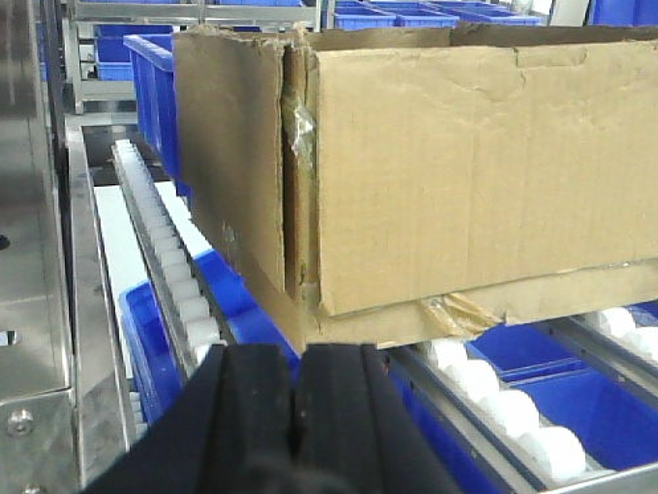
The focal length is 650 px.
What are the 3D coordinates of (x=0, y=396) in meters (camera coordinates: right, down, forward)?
(-0.149, 0.068, 0.295)

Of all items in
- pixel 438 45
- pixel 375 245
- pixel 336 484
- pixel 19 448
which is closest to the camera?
pixel 336 484

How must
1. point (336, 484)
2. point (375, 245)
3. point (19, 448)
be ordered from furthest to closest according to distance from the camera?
1. point (375, 245)
2. point (19, 448)
3. point (336, 484)

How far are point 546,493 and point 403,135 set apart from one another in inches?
7.46

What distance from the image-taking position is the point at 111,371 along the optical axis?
32.7 centimetres

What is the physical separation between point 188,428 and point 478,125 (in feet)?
1.106

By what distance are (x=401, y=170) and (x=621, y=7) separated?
2.216ft

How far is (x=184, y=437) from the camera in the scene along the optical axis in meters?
0.084

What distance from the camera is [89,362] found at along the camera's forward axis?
330 millimetres

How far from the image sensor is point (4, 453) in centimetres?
29.9

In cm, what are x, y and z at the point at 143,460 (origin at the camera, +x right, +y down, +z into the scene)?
(-2.2, 2.5, 7.8)

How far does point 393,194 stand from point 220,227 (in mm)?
198

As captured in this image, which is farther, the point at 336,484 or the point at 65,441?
the point at 65,441

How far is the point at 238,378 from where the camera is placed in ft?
0.327

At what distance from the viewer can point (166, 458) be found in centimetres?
7.9

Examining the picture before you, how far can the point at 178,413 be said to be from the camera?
9.0 centimetres

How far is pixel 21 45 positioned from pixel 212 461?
0.221 metres

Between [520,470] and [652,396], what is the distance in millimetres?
150

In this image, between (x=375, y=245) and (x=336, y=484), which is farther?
(x=375, y=245)

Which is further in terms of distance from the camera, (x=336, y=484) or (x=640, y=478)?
(x=640, y=478)

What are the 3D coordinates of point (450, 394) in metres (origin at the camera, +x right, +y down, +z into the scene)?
(0.072, 0.088, 0.409)

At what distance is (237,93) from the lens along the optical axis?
443 mm

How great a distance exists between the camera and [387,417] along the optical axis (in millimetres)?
91
